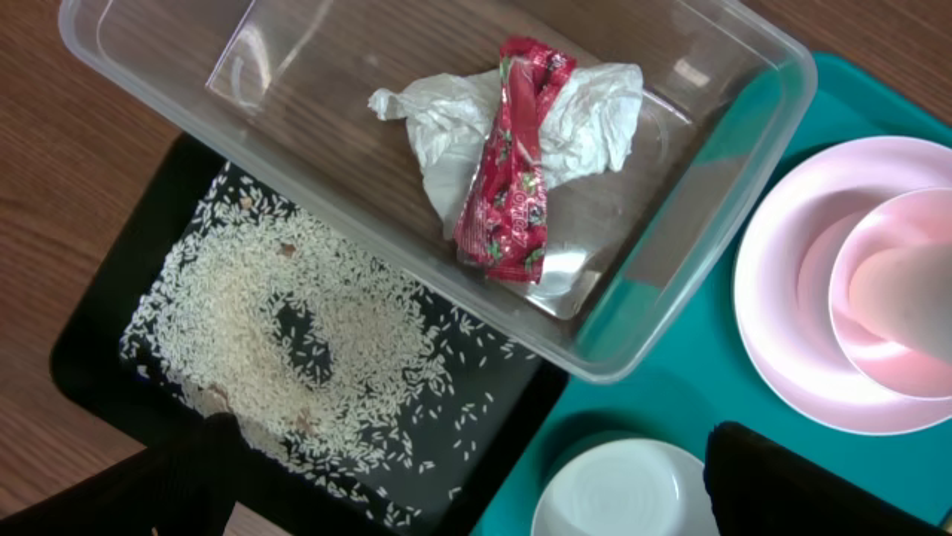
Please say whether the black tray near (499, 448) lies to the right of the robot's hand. Yep
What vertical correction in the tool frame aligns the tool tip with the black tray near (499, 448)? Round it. Down 18cm
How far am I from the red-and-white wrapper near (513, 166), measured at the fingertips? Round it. Approximately 19cm
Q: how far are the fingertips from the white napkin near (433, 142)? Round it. Approximately 20cm
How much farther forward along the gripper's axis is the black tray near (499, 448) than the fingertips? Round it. Approximately 17cm
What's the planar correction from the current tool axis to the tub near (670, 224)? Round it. Right 11cm; down 3cm
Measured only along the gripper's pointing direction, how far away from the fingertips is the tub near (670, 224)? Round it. Approximately 19cm
